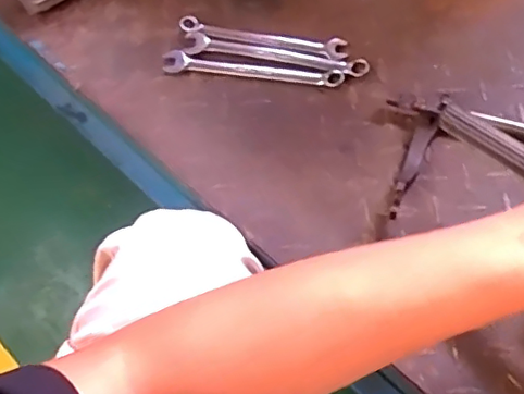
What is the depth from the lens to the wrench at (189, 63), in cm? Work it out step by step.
Opposite edges: (163, 60), (345, 76)
True span across the line of sight ~ 16.2 cm
Span in pixels = sqrt((345 - 163)**2 + (76 - 60)**2) = 183 px
Focal length ~ 620 px
Depth = focal length * true span / span in pixels = 620 * 16.2 / 183 = 54.9 cm
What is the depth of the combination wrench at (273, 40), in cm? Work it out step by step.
Opposite edges: (180, 28), (346, 53)
True span across the line of sight ~ 15.4 cm
Span in pixels = sqrt((346 - 180)**2 + (53 - 28)**2) = 168 px
Depth = focal length * true span / span in pixels = 620 * 15.4 / 168 = 56.8 cm
